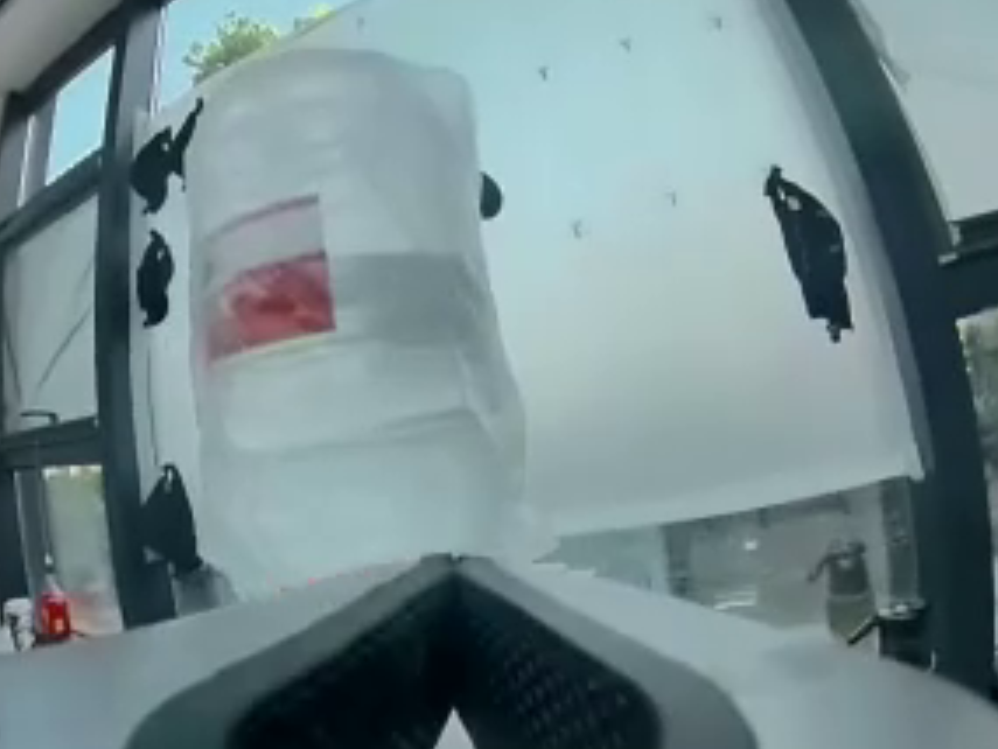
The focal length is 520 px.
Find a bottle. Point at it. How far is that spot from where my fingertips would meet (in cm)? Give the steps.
Where the fingertips would meet: at (419, 554), depth ≈ 10.7 cm
Bottle: at (334, 334), depth ≈ 34.5 cm
Ahead = object depth - fingertip depth = 34.5 - 10.7 = 23.8 cm
Right of the fingertips ≈ -7.1 cm
Down from the fingertips ≈ -3.5 cm
Straight-line distance = √(ahead² + right² + down²) = √(23.8² + (-7.1)² + (-3.5)²) = 25.1 cm
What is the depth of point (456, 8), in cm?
111.8
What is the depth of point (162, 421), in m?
1.33
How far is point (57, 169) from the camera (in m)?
1.88
